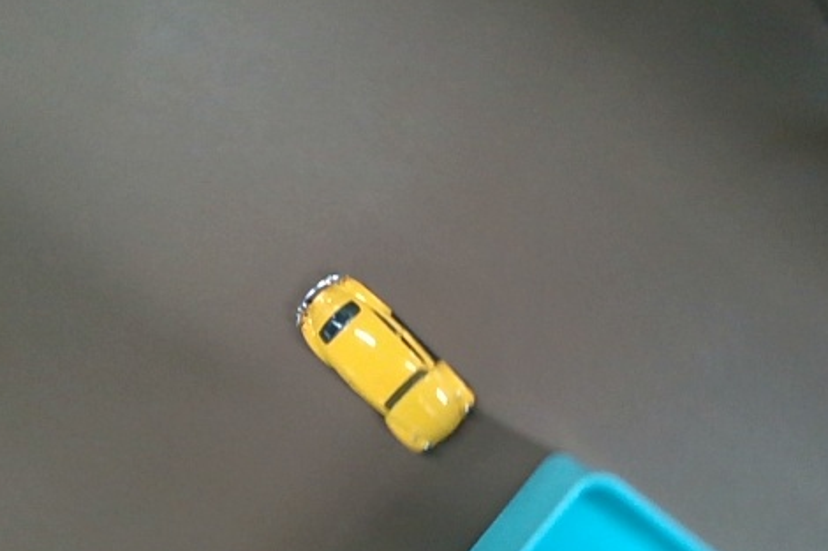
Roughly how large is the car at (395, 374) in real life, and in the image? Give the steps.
Actual span ≈ 11.2 cm
Edges: (310, 290), (452, 431)
Span in pixels = √((452 - 310)² + (431 - 290)²) = 200 px
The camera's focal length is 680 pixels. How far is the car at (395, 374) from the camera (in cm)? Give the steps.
Distance from the camera = focal length · actual span / span in pixels = 680 · 11.2 / 200 = 38.1 cm
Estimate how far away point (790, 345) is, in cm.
38.4
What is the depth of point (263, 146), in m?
0.385
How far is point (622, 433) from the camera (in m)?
0.390
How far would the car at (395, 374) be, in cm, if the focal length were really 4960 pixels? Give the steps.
Distance from the camera = focal length · actual span / span in pixels = 4960 · 11.2 / 200 = 277.8 cm
